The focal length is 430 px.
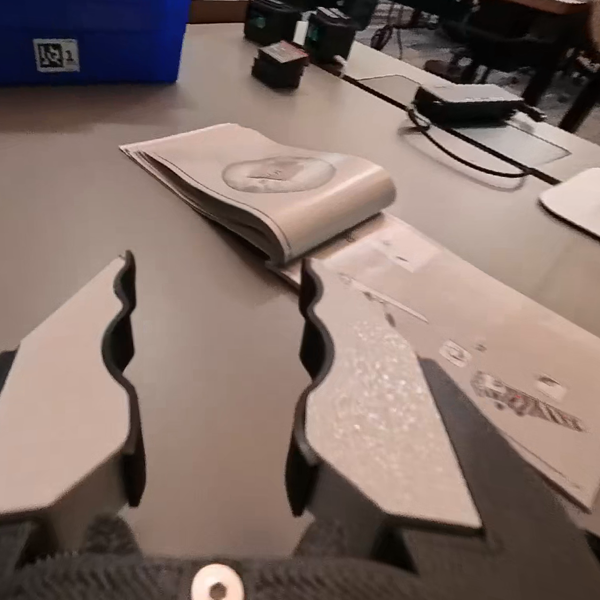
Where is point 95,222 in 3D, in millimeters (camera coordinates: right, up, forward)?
(-142, 53, 271)

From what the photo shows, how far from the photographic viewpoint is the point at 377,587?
53mm

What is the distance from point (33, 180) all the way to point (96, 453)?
0.30 metres

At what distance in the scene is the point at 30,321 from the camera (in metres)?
0.20

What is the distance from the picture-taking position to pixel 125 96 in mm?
421

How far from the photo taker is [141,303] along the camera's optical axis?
9.10 inches

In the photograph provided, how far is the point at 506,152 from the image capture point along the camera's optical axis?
1.725 feet

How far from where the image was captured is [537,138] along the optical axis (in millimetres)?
578

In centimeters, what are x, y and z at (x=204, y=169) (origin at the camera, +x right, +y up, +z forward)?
(-7.9, 10.3, 33.1)

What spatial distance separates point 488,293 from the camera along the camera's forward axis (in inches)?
12.49

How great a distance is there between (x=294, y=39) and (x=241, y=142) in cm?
43.1

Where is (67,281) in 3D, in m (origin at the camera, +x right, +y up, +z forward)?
(-0.137, 0.011, 0.227)

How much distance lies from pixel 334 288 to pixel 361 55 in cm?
71.5

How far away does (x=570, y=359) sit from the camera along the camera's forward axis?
0.29 meters

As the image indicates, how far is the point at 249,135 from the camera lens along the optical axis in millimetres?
409
